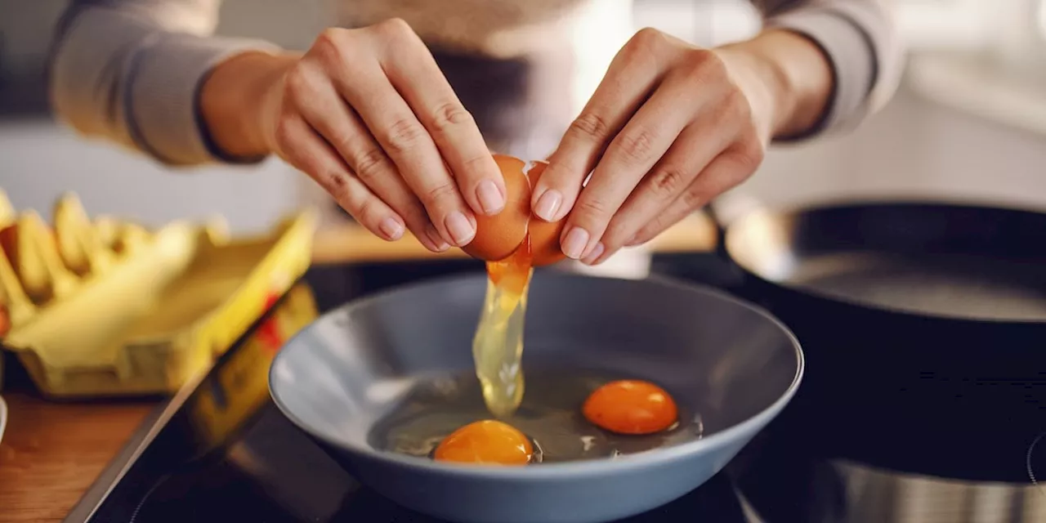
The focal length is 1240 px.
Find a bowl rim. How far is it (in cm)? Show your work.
Location: (553, 467)
Opposite edges: (281, 409), (792, 396)
Span in the image = sqrt((792 - 281)**2 + (409 - 396)**2) = 511 px
Physical span ~ 21.2 cm
Depth = focal length * physical span / span in the image = 1240 * 21.2 / 511 = 51.4 cm
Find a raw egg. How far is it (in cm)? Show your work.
Location: (516, 220)
Opposite edges: (511, 254), (520, 159)
Span in the image = sqrt((520 - 511)**2 + (254 - 159)**2) = 95 px
Physical span ~ 4.9 cm
Depth = focal length * physical span / span in the image = 1240 * 4.9 / 95 = 64.0 cm
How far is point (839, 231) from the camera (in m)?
0.833
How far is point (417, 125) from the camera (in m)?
0.618
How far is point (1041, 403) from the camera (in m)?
0.642
